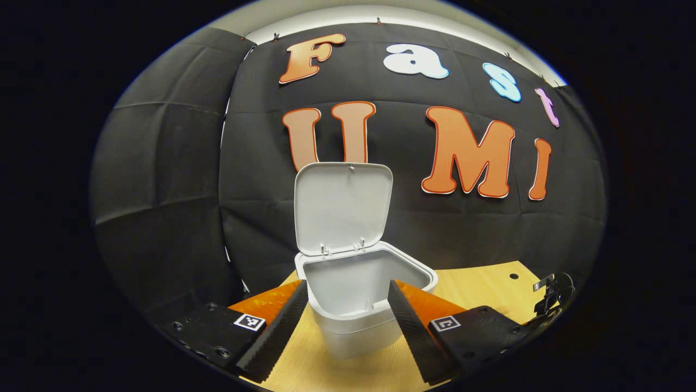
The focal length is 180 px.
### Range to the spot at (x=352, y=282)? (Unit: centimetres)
42.3 centimetres.

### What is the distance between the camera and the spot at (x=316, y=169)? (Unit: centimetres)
29.4 centimetres.

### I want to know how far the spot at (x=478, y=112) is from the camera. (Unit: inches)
15.7 inches.

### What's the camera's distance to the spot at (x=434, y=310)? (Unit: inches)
3.2 inches.

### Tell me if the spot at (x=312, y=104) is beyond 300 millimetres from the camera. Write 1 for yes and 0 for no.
1

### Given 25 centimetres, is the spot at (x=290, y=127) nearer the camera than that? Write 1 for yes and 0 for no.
0

